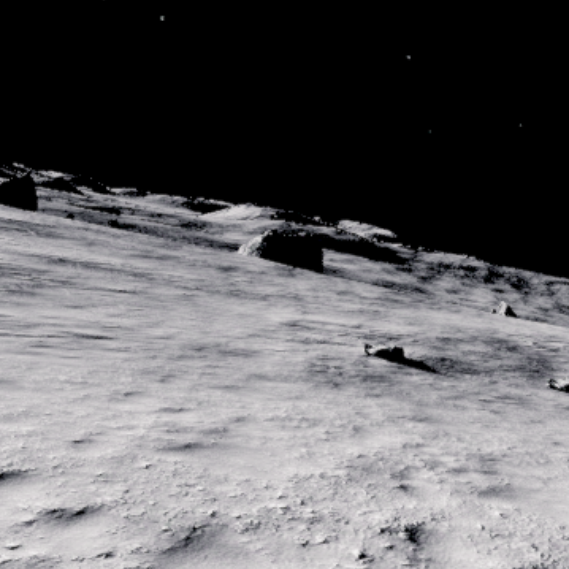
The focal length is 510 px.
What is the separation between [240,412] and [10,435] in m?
3.82

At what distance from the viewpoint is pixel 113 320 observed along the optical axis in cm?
1671

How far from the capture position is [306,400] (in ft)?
36.7

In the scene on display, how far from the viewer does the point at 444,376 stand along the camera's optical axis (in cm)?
1786

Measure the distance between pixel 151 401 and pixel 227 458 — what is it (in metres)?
2.89

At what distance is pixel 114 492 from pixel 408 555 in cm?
288

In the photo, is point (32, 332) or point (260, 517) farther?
point (32, 332)

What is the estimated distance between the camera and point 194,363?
12.9 m

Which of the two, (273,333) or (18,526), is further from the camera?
(273,333)

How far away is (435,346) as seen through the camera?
84.5 feet

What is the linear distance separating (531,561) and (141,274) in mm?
29386

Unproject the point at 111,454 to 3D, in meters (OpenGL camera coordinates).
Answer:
(-2.08, -2.05, -6.30)

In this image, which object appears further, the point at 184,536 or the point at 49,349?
the point at 49,349

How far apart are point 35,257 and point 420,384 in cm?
2414

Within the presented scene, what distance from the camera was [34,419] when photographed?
287 inches

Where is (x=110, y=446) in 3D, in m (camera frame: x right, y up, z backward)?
(-2.19, -2.04, -6.57)

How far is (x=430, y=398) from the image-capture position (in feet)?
44.9

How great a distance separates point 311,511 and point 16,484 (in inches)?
116

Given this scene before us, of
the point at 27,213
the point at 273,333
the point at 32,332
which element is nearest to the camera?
the point at 32,332

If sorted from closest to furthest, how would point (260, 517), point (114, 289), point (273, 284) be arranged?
point (260, 517)
point (114, 289)
point (273, 284)

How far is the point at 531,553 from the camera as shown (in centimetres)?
502

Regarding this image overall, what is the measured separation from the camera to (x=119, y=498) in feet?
16.8

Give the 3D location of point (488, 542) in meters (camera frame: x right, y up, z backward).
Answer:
(2.04, -2.57, -5.16)
